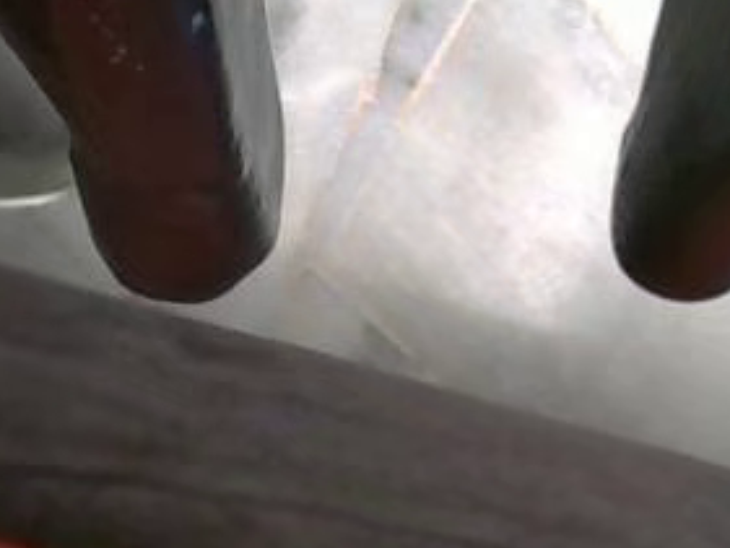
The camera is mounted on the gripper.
The point at 110,357 nearer to the lens than the point at 326,180?
A. No
B. Yes
B

The point at 224,419 nearer to the lens than the point at 453,32?
A. No
B. Yes
B

The point at 310,112 nearer to the lens than the point at 14,367?
A. Yes
B. No
B

What's the distance to the point at 110,362 from the camera position?
A. 417mm
B. 275mm
B

I'm wondering how far the point at 110,362 is from the point at 326,180.
A. 561mm
B. 361mm
C. 150mm
D. 233mm
B

